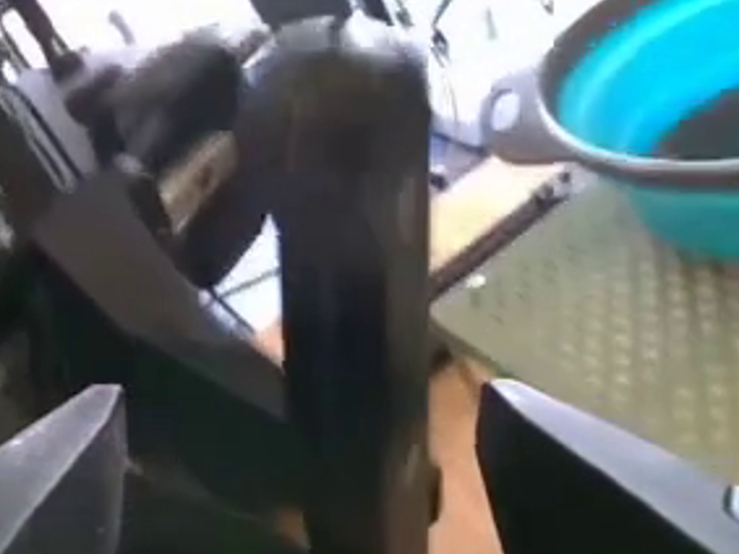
Question: In this picture, how far from the camera is the point at (667, 155)?
Answer: approximately 44.4 cm

Question: Is the point at (460, 48) located more distant from the camera compared to the point at (526, 503)?
Answer: yep

Question: For this image, determine the depth of the point at (353, 121).
Answer: approximately 7.8 cm

Question: Depth order question: does the point at (345, 544) come after the point at (348, 343) going away from the camera?
Answer: yep

Question: Judging from the image, how far is the point at (526, 503) from the point at (460, 48)?
Answer: approximately 321.2 cm

Question: What's the distance to the point at (497, 129) from the camera position?
Answer: approximately 39.9 cm

